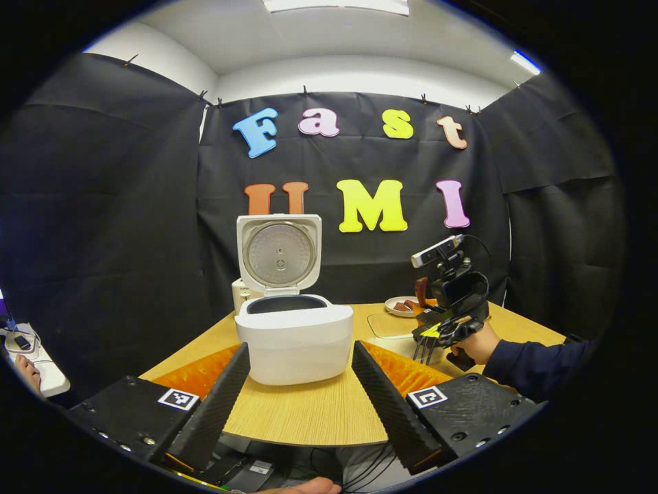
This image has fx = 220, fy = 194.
**Question:** Along the viewing direction, how far away is point <417, 214>?
a. 108.0 cm
b. 10.4 cm
c. 49.6 cm
d. 22.7 cm
**Answer:** a.

**Question:** What's the range from the camera to the cooker at <294, 339>?
a. 68.9 cm
b. 33.5 cm
c. 16.3 cm
d. 141.8 cm
**Answer:** b.

**Question:** For my depth test, please say which of point <312, 142> and the small plate at <400, 307> is the farther object.
a. the small plate at <400, 307>
b. point <312, 142>
**Answer:** b.

**Question:** Looking at this photo, is the tabletop at <308, 412> farther from the camera than point <140, 255>?
a. Yes
b. No
**Answer:** b.

**Question:** Compute the norm of the vector from point <417, 214> to the cooker at <294, 339>.
a. 38.3 cm
b. 23.9 cm
c. 61.4 cm
d. 98.4 cm
**Answer:** d.

